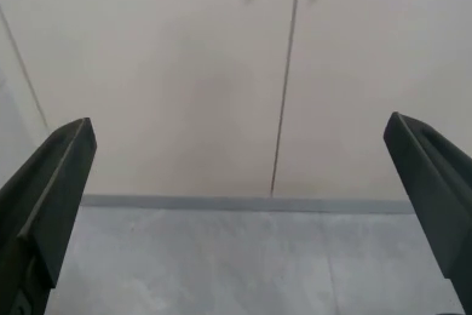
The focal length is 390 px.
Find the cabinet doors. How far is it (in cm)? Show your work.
Position in the image: (154, 57)
Edges: (23, 59), (286, 59)
Apparent size = 286 - 23 = 263 px
Actual size ~ 37.6 cm
Distance from the camera = focal length * actual size / apparent size = 390 * 37.6 / 263 = 55.8 cm
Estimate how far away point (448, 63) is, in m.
0.562
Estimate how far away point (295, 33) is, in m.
0.528
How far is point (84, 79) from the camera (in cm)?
58.1
